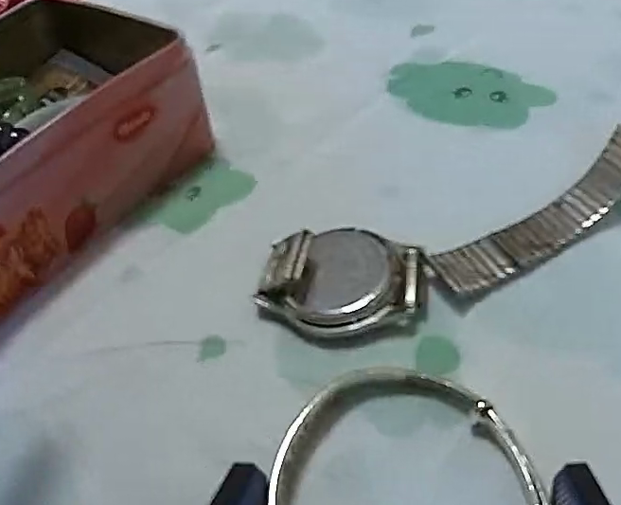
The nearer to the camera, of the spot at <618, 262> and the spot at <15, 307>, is the spot at <618, 262>.
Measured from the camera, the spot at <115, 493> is 12.9 cm away.
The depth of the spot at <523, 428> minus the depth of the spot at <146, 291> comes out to -5.1 cm.
